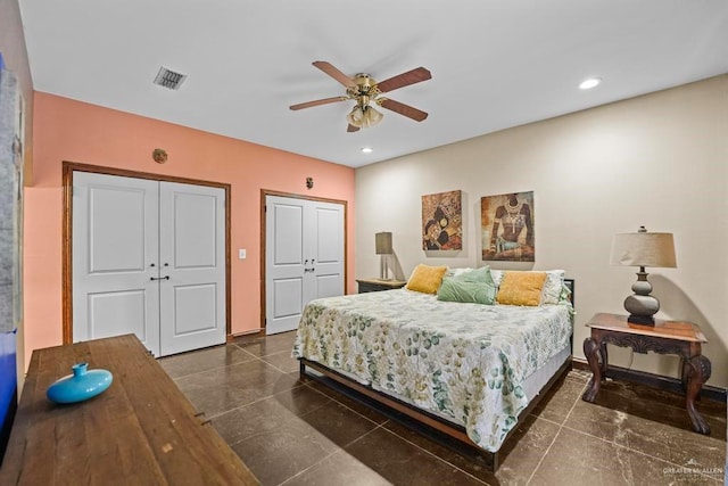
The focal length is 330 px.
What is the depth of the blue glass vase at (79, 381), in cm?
120.0
